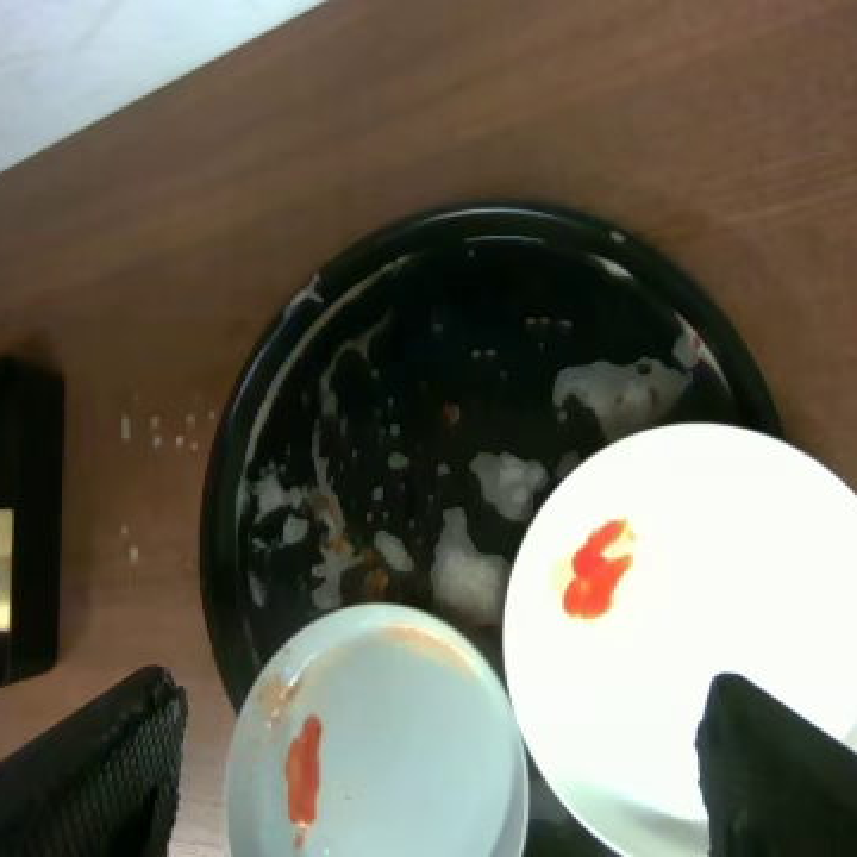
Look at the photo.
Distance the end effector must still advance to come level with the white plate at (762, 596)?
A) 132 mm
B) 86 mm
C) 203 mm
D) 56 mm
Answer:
C
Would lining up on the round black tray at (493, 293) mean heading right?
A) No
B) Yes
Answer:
B
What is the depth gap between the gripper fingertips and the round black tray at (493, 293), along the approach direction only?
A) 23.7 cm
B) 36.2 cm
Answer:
B
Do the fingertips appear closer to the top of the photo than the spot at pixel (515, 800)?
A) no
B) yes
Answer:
B
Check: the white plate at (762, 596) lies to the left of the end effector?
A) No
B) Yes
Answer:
A
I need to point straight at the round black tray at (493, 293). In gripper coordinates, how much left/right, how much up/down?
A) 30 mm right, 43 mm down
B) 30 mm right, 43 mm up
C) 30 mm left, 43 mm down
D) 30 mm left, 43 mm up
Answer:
A
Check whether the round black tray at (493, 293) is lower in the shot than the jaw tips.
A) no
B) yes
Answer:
A
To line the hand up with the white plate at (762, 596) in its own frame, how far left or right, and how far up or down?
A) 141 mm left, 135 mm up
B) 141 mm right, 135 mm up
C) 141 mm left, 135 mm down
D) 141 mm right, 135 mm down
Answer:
D
